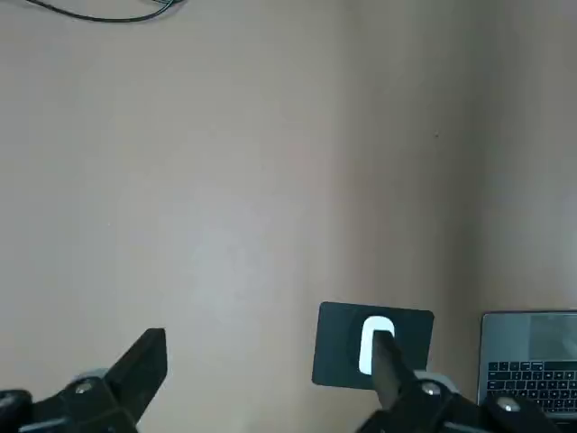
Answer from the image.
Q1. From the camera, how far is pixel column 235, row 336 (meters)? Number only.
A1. 0.643

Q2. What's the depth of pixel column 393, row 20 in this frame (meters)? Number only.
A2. 0.566

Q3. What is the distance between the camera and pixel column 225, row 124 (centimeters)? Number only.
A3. 59.5

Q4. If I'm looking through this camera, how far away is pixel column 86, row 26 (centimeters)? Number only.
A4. 57.9

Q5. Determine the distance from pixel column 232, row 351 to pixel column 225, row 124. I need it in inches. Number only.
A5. 16.1

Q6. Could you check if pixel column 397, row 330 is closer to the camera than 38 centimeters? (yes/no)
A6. No

